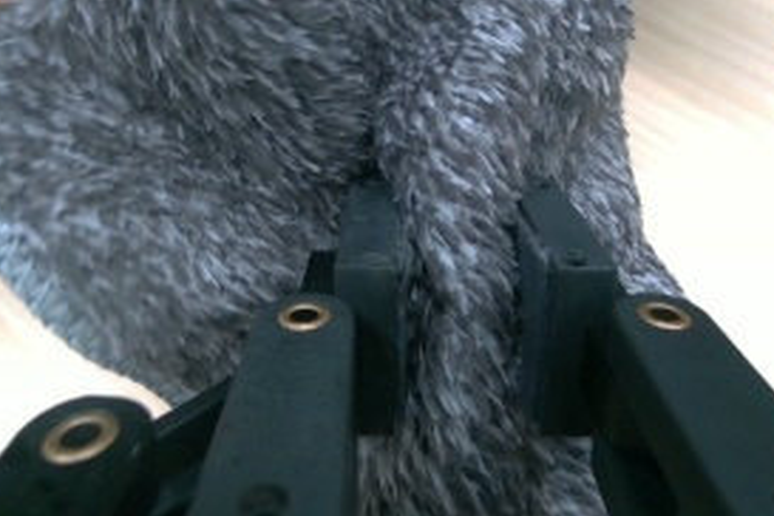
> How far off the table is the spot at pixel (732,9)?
0.000 meters
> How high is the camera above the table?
0.187 meters
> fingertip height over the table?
0.088 meters
